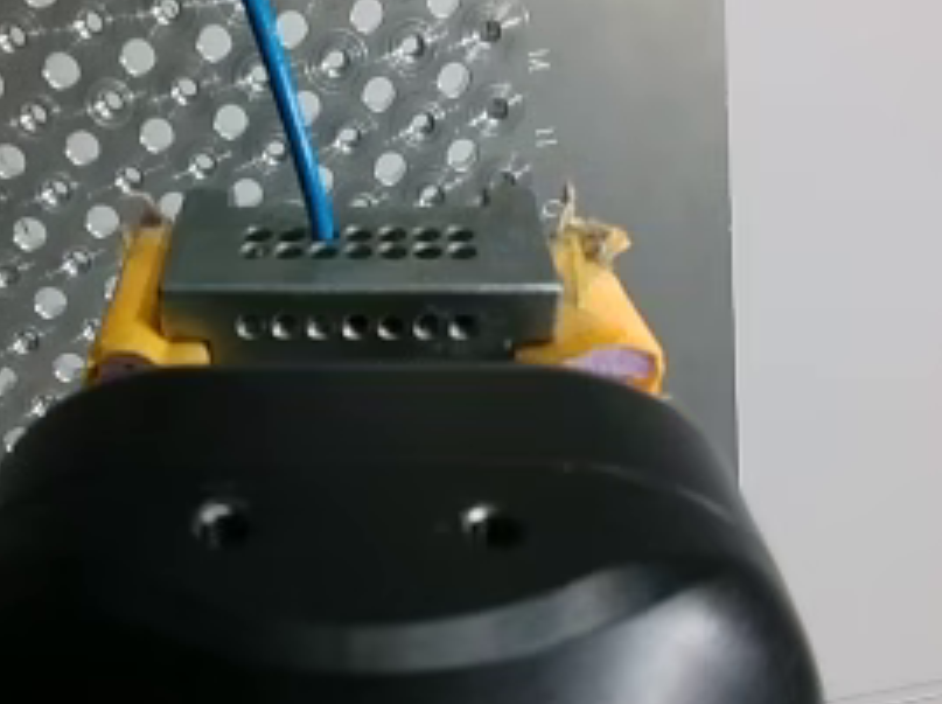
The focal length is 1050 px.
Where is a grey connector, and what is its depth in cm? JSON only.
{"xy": [362, 246], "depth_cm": 13.3}
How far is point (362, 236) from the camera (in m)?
0.14
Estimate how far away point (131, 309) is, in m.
0.13
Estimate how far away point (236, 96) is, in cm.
27.7
